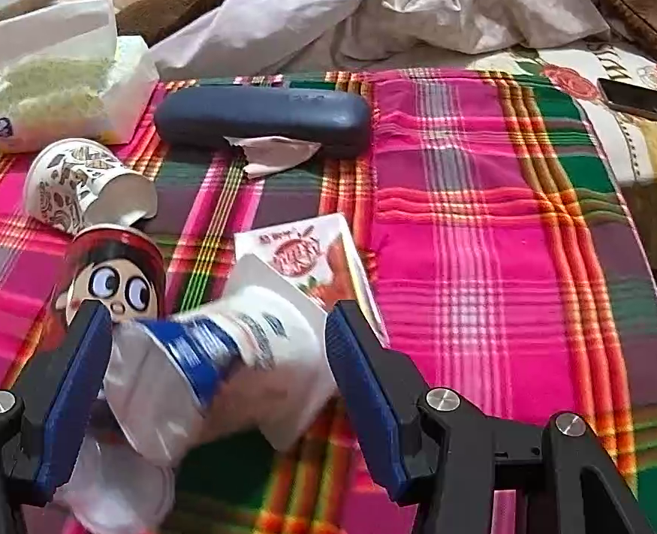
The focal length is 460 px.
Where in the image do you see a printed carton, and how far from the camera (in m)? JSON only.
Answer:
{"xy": [307, 262], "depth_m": 0.188}

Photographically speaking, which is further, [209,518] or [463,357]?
[463,357]

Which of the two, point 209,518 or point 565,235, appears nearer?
point 209,518

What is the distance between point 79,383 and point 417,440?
6.5cm

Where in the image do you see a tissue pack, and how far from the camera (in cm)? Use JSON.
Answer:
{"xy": [67, 96], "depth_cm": 27.1}

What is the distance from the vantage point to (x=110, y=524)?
148 millimetres

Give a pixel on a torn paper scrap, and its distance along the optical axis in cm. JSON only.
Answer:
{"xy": [278, 151], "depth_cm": 27.1}

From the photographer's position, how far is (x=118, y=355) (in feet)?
0.42

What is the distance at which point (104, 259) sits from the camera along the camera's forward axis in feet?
0.57

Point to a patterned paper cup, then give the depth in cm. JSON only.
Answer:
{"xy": [73, 187], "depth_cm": 23.3}

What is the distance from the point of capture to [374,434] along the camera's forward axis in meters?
0.08

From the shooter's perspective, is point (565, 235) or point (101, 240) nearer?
point (101, 240)

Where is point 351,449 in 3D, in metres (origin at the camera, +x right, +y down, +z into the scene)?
(0.012, 0.071, 0.173)

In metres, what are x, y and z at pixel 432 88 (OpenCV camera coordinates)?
(0.081, -0.126, 0.319)

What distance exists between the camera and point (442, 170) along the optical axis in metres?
0.27

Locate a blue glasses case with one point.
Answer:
(261, 118)

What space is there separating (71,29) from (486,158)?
29.3 centimetres

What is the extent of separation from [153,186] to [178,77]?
0.24 meters

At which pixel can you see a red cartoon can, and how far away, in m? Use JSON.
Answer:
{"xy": [115, 276], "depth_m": 0.171}

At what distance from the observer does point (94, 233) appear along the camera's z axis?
0.606ft

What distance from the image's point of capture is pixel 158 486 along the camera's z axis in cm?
15.9

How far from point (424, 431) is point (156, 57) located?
0.46 m

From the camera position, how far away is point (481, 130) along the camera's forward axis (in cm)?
29.1
